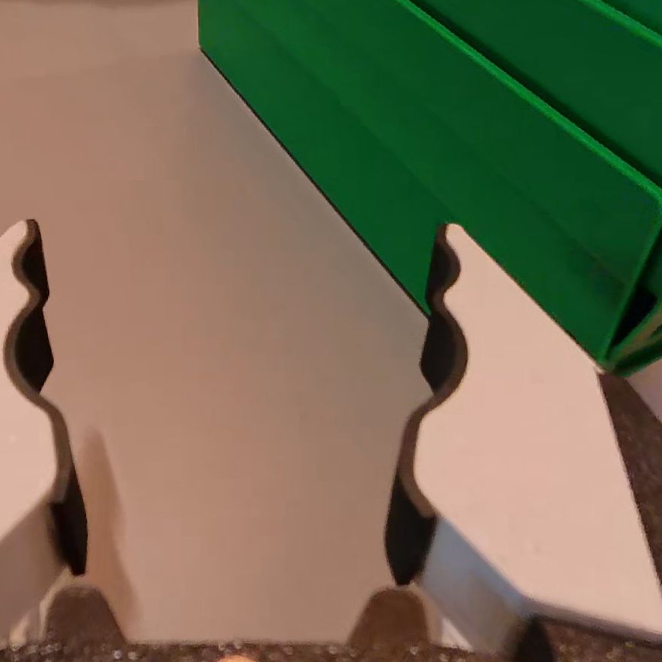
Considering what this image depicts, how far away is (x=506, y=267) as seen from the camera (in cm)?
20.1

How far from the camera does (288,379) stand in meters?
0.218

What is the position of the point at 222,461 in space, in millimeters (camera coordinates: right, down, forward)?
(-37, 40, 192)

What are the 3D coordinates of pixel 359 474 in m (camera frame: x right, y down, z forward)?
(0.006, 0.045, 0.203)

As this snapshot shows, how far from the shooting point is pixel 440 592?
0.076 metres

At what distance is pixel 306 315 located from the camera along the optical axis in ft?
0.780

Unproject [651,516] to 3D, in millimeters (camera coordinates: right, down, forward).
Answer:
(35, 21, 78)

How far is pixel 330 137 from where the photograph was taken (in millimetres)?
257

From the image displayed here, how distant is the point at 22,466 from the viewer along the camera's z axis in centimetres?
7.1

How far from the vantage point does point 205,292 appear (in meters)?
0.232

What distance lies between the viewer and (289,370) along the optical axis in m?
0.220

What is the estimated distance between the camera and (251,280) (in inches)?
9.52
